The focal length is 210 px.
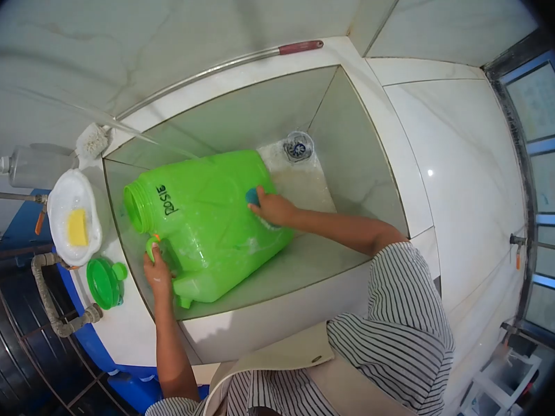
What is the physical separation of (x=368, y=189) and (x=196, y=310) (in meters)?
0.496

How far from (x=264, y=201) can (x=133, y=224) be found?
12.70 inches

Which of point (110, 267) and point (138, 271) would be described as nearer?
point (110, 267)

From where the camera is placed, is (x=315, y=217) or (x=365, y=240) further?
(x=315, y=217)

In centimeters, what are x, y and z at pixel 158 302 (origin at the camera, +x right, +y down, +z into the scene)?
(-22.9, 18.4, 33.7)

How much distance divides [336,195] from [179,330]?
2.118 feet

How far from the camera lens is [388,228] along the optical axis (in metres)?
0.314

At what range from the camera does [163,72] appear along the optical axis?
1.064 ft

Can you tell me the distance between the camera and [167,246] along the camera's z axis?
503 millimetres

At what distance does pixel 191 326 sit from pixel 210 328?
42 millimetres

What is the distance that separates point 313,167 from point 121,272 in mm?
704

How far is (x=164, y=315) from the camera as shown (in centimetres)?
32.7

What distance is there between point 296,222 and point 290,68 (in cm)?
32.3

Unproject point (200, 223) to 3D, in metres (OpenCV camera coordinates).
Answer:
(-0.159, 0.032, 0.425)

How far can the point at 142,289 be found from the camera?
15.00 inches

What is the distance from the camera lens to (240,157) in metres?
0.559

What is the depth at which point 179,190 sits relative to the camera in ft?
1.340

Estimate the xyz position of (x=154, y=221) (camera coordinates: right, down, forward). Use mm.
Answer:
(-255, 29, 391)

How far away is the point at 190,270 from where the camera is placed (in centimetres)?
43.2

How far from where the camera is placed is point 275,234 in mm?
570

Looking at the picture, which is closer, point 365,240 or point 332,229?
point 365,240
